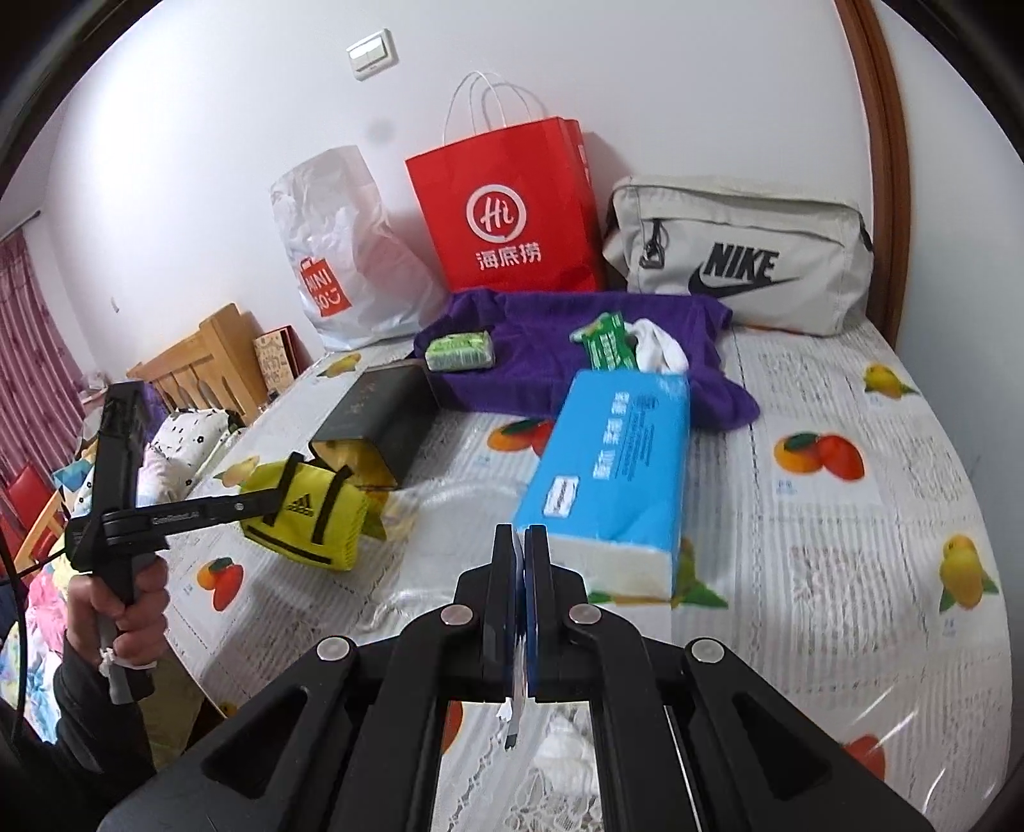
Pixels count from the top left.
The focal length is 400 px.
**Question:** If we want the blue tissue pack and the grey Nike pouch less likely to touch, which way should the blue tissue pack be nudged sideways in the picture, left or right?
A) left
B) right
**Answer:** A

**Question:** The arm sets a ruler down so it separates the blue tissue pack from the grey Nike pouch. Which side of the ruler is the grey Nike pouch on in the image, right or left?
A) right
B) left
**Answer:** A

**Question:** After turning the picture upside down, would the blue tissue pack end up nearer the top edge than the grey Nike pouch?
A) no
B) yes
**Answer:** B

